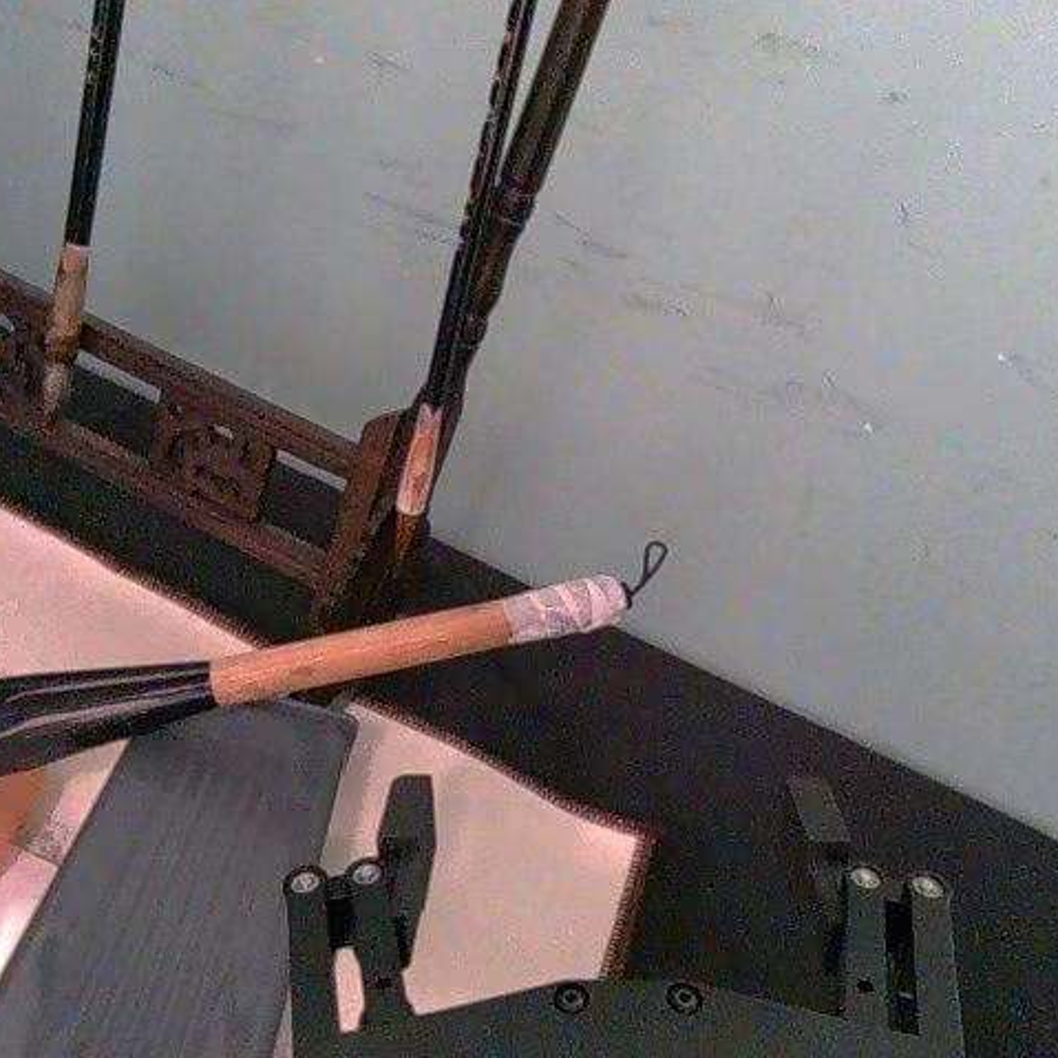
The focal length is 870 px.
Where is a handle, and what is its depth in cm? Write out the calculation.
Position in the image: (577, 606)
Opposite edges: (213, 687), (627, 595)
Apparent size = sqrt((627 - 213)^2 + (687 - 595)^2) = 424 px
True size ≈ 11.6 cm
Distance from the camera = focal length * true size / apparent size = 870 * 11.6 / 424 = 23.8 cm
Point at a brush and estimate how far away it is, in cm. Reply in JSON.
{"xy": [27, 721], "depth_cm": 22.7}
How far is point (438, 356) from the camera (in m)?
0.268
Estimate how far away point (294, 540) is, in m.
0.325
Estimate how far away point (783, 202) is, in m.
0.387
